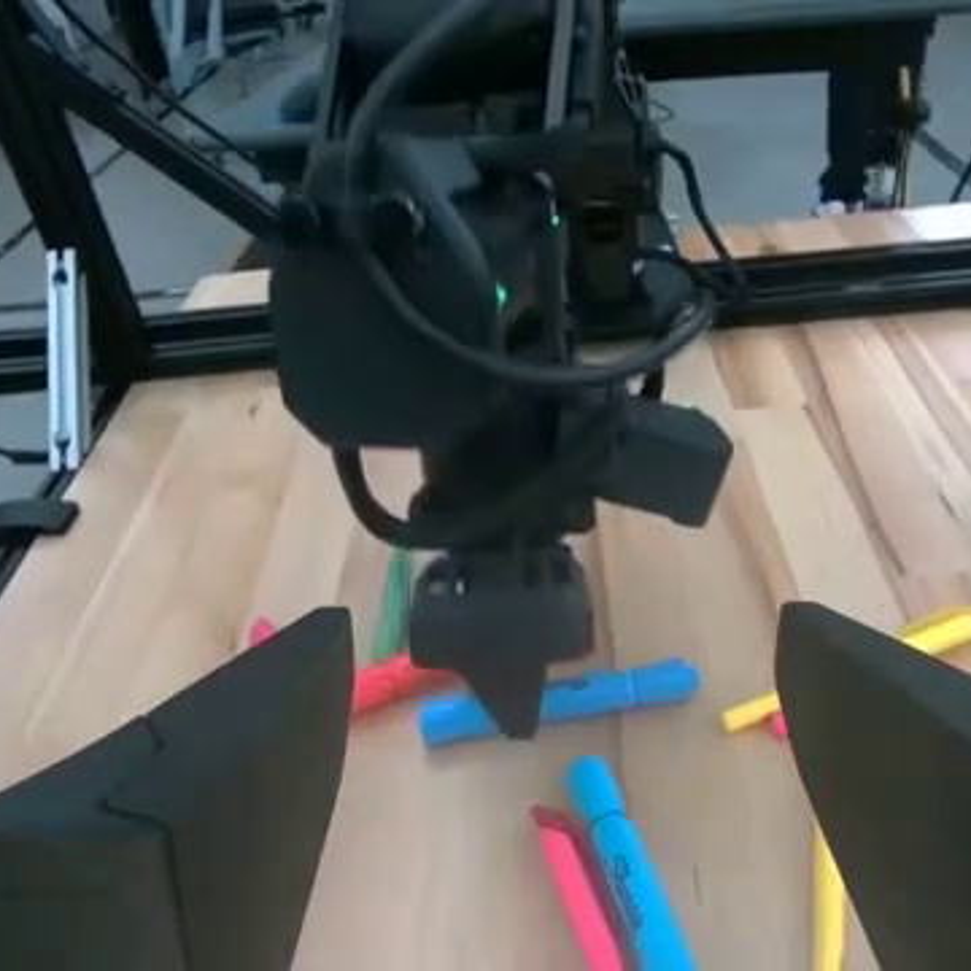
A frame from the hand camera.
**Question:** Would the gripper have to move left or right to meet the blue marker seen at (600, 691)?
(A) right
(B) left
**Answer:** (A)

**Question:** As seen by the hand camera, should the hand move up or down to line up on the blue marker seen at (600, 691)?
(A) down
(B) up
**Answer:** (A)

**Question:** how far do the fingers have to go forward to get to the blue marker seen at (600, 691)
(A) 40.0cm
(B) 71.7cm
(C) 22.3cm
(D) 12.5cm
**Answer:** (C)

